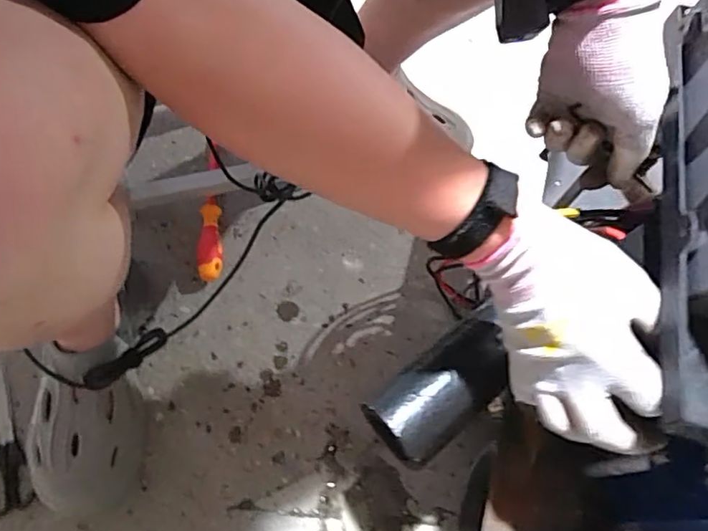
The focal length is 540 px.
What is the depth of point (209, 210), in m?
0.746
